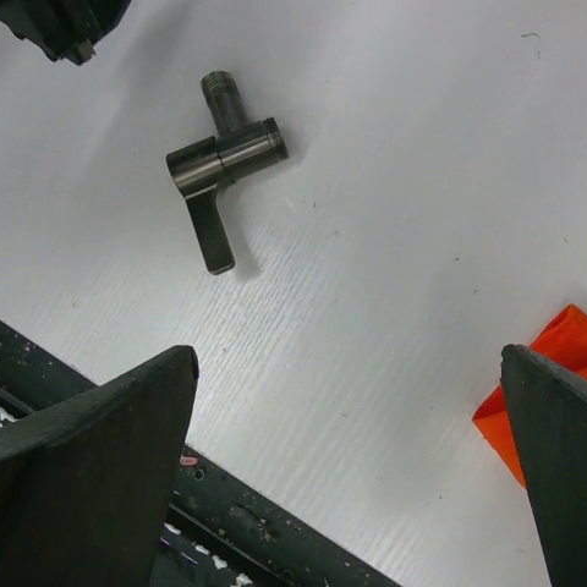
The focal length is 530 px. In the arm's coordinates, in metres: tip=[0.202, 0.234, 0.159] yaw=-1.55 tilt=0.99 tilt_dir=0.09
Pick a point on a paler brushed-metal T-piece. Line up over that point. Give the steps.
Paler brushed-metal T-piece: at (219, 159)
Spot straight below the gripper: (378, 351)
Offset right in the image ≈ -0.086 m
Offset up in the image ≈ 0.105 m
Image right, in the arm's axes = (cos(yaw), sin(yaw)) = (cos(-1.55), sin(-1.55)) = (0.021, -1.000)
Image up, in the arm's axes = (-sin(yaw), cos(yaw)) = (1.000, 0.021)
Move = offset right × image right + offset up × image up = -0.086 × (0.021, -1.000) + 0.105 × (1.000, 0.021) = (0.103, 0.088) m
Target = tip + move = (0.202, 0.234) + (0.103, 0.088) = (0.305, 0.322) m
Length of the move = √(0.103² + 0.088²) = 0.135 m
Already lined up (within 0.02 m)? 0.135 ≥ 0.02, so no
